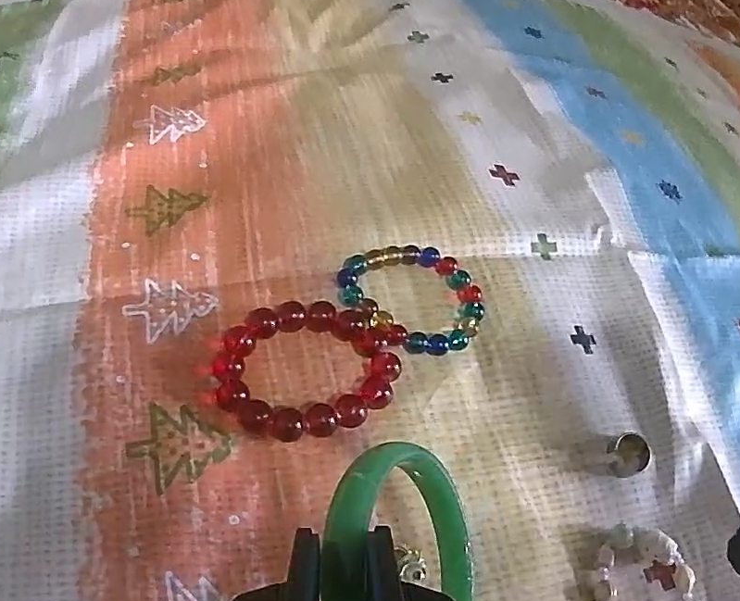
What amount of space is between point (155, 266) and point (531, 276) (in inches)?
7.38

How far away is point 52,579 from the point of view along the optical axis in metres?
0.16

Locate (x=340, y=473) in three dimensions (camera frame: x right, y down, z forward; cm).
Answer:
(-1.1, 6.6, 21.2)

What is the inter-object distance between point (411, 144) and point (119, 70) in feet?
0.70

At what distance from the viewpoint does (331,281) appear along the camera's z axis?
26.7 cm

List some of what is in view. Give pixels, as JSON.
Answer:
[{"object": "small metal ring", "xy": [625, 454]}, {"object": "pale pink bead bracelet", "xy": [642, 600]}, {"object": "green bangle", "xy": [447, 517]}, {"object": "red bead bracelet", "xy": [308, 370]}, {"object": "multicoloured bead bracelet", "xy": [415, 299]}]

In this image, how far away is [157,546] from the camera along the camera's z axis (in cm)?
18.0

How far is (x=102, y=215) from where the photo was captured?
10.80 inches

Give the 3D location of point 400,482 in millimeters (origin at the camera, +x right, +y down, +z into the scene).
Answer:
(12, 70, 213)

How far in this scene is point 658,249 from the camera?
0.33 metres

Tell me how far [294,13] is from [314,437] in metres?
0.37

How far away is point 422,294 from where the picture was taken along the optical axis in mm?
272

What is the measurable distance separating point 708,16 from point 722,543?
0.88 m

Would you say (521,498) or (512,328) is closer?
(521,498)

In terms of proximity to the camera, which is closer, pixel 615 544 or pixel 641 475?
pixel 615 544

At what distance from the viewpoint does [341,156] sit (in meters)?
0.32

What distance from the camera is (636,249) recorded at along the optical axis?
12.56 inches

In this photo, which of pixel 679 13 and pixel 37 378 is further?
pixel 679 13
